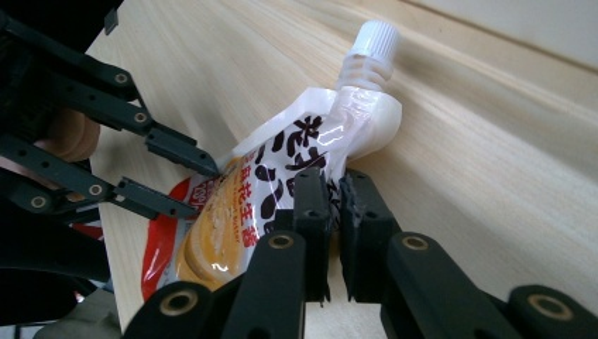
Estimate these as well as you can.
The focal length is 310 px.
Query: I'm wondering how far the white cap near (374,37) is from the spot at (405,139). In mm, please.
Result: 44 millimetres
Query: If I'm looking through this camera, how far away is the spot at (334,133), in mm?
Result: 110 millimetres
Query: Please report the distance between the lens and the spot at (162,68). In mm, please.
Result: 275 millimetres
